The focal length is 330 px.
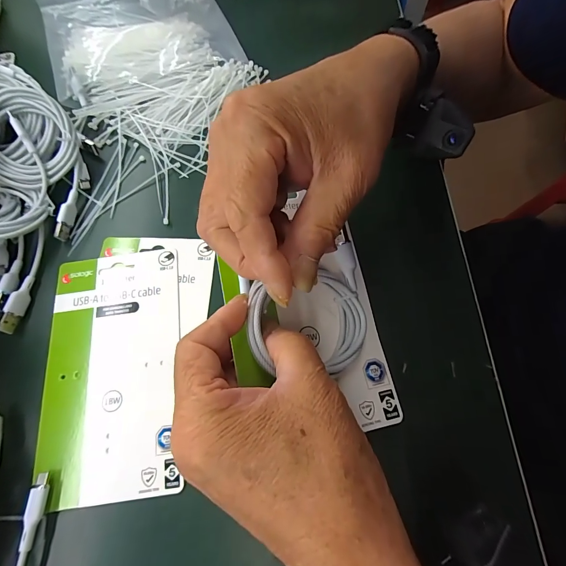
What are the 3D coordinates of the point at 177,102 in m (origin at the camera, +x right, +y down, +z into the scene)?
(-0.109, -0.186, 0.333)

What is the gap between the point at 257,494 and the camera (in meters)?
0.133

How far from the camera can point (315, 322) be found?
22.3 cm

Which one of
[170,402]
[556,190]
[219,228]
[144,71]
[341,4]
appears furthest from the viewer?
[556,190]

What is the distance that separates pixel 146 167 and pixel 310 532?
310mm

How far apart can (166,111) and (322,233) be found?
0.872 feet

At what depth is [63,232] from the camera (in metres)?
0.280

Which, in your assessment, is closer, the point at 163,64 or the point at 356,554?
the point at 356,554

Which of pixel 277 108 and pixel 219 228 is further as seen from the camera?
pixel 219 228

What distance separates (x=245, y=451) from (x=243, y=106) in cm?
14.3

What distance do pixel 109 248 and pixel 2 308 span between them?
0.088 m

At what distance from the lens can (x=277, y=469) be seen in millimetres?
134

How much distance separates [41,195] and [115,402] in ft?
0.633

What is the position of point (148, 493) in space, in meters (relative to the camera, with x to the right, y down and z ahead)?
(-0.087, 0.135, 0.213)

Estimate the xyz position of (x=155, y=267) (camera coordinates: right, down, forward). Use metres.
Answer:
(-0.107, -0.013, 0.272)

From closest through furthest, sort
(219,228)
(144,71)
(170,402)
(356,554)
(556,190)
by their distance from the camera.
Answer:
(356,554)
(219,228)
(170,402)
(144,71)
(556,190)

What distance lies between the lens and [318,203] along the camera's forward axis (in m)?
0.160

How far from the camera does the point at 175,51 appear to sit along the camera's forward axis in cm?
34.5

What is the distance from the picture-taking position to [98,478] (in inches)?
8.44

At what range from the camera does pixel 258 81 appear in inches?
13.93

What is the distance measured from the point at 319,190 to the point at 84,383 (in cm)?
21.5

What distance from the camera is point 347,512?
0.130 meters

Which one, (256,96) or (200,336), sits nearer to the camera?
(256,96)
